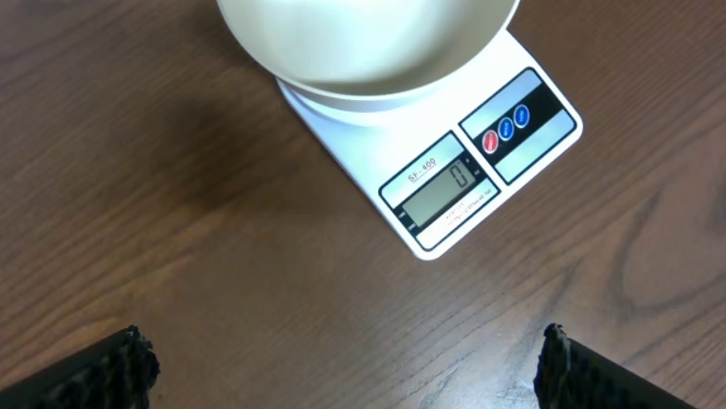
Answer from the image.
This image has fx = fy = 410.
**Question:** Along the line the hand is pointing, how far ahead of the fingertips does the white scale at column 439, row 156 lie?
**Answer:** 20.4cm

**Question:** Along the line the hand is pointing, how far ahead of the fingertips does the blue MODE button at column 520, row 112 lie?
**Answer:** 22.0cm

**Question:** Is the blue MODE button at column 520, row 112 higher or lower than the gripper's aim point in the wrist camera, and by what distance?
**Answer:** Up by 0.9cm

**Question:** In the left-right direction, how far is the blue MODE button at column 520, row 112 from the fingers?
**Answer:** Right by 12.1cm

**Question:** what sideways move puts the gripper in line with the white scale?
**Answer:** Right by 6.3cm

